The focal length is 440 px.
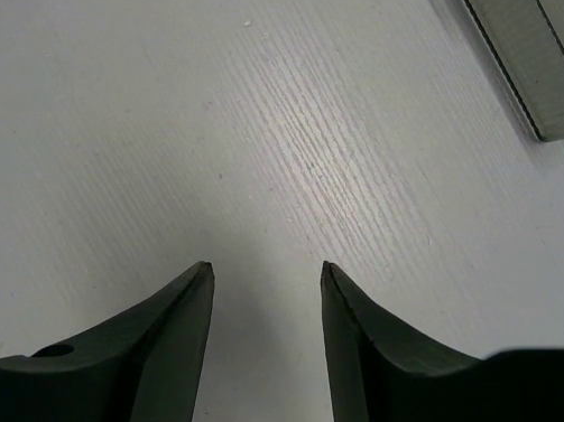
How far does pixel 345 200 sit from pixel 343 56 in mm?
85

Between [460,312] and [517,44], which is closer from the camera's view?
[517,44]

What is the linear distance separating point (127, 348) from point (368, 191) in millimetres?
202

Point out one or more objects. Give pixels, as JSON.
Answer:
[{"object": "clear box", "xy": [554, 50]}]

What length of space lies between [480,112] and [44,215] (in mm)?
263

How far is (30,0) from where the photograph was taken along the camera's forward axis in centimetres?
25.1

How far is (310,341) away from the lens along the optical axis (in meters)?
0.26

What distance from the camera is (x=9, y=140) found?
250mm

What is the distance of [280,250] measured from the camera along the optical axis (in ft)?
0.84

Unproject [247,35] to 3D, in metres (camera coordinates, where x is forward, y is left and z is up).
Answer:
(0.257, 0.020, 0.102)

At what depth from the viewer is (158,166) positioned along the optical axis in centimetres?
25.4

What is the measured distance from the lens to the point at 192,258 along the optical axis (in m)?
0.26

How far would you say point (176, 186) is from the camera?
0.25 metres

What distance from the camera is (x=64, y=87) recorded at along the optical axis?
25.2cm

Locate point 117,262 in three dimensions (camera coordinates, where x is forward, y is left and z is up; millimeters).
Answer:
(253, 95, -30)

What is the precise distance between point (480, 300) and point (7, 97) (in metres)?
0.30

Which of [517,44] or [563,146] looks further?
[563,146]
